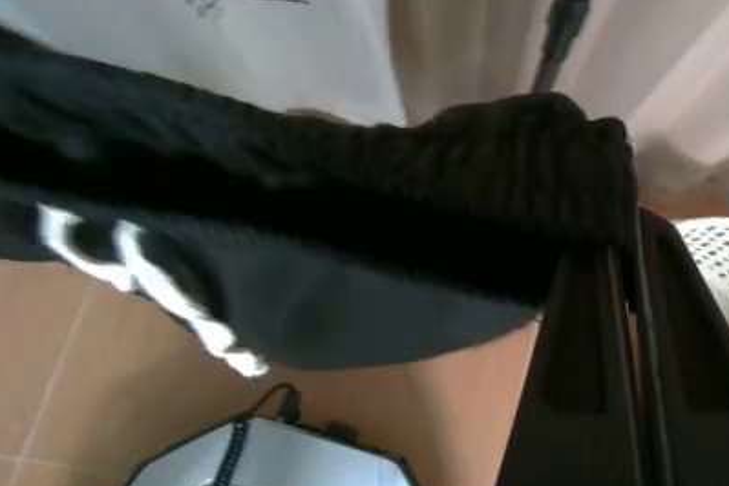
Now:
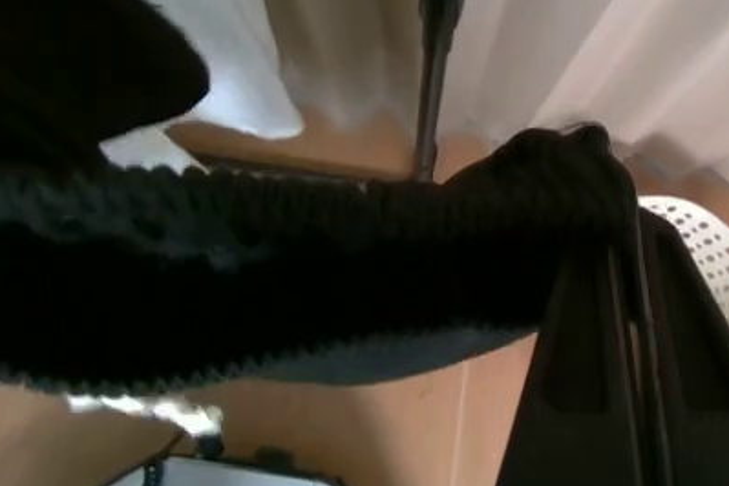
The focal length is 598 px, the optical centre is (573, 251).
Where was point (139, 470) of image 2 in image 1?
[228, 426]
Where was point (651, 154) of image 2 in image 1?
[726, 177]
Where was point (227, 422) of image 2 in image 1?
[302, 394]
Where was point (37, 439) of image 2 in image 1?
[138, 388]
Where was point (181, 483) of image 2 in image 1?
[263, 442]
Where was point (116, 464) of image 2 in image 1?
[207, 417]
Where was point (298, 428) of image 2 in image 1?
[366, 407]
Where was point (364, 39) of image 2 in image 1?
[467, 45]
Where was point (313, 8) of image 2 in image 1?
[428, 13]
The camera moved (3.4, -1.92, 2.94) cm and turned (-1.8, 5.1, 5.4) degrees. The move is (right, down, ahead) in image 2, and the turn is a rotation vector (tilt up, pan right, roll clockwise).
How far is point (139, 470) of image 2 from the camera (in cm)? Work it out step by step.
Match in image 1: (228, 426)
Lens distortion: too large to triangulate
Depth ≈ 79.6 cm
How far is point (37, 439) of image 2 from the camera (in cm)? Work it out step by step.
Match in image 1: (138, 388)
Lens distortion: too large to triangulate
Depth ≈ 98.8 cm
